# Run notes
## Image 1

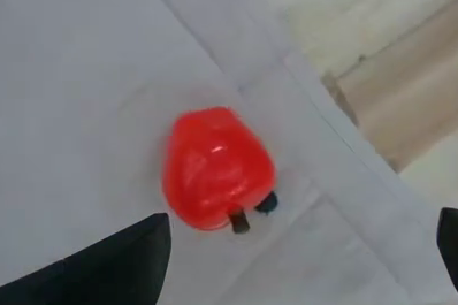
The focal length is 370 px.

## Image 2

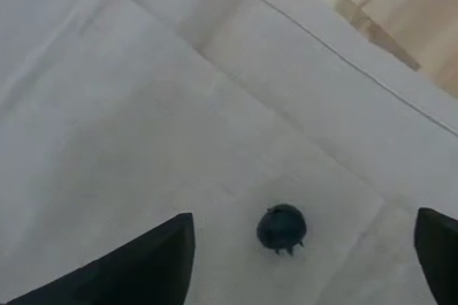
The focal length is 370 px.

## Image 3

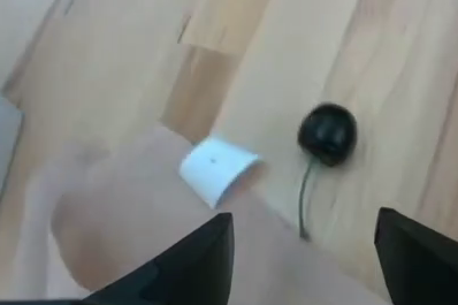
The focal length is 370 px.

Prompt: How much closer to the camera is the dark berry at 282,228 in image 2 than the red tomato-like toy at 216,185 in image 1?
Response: 5.0 cm

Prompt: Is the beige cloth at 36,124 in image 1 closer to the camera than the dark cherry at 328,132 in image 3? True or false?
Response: False

